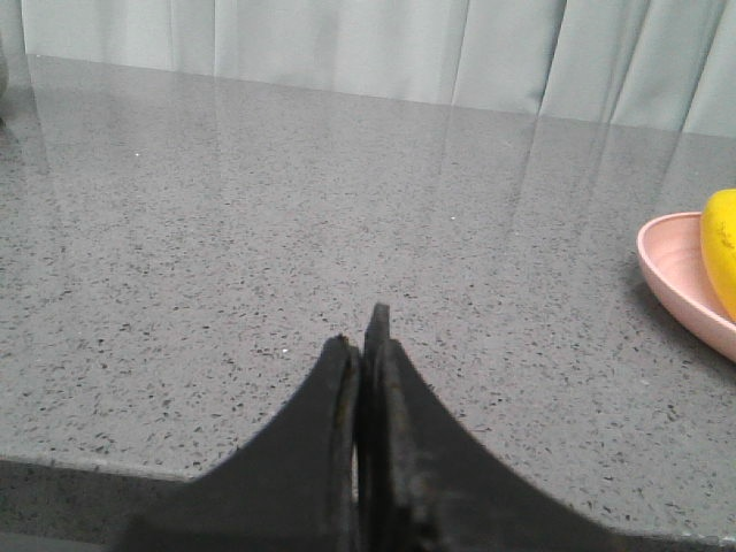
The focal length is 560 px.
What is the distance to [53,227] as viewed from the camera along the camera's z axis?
1.088 feet

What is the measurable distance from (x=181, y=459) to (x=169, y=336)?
0.234 ft

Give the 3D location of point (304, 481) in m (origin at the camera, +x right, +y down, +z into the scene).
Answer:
(-0.008, 0.027, 0.066)

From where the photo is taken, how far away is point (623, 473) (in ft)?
0.666

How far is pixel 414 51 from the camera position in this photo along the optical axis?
746 millimetres

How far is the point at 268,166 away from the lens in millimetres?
468

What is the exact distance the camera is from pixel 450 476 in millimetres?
68

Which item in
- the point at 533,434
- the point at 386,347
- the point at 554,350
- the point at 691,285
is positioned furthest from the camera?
the point at 691,285

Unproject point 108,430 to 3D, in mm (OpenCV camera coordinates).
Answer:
(-91, 63, 199)

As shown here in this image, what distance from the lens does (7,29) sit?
773mm

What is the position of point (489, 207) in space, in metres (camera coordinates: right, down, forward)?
(0.092, -0.033, 0.430)

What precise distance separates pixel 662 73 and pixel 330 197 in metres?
0.553

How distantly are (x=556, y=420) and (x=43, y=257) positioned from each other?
0.266m

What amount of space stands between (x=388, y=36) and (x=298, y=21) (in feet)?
0.390

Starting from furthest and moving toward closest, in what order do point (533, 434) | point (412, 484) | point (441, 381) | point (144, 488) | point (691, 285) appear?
point (691, 285) > point (441, 381) > point (533, 434) > point (144, 488) > point (412, 484)

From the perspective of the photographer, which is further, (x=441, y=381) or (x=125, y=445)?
(x=441, y=381)

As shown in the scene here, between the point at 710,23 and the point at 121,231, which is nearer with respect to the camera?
the point at 121,231

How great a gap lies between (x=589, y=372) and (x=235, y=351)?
0.517 ft

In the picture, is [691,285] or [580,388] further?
[691,285]

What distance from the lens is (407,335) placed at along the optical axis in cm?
26.6

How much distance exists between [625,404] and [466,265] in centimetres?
12.5

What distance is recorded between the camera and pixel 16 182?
1.263 feet

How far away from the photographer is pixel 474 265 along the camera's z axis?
339mm
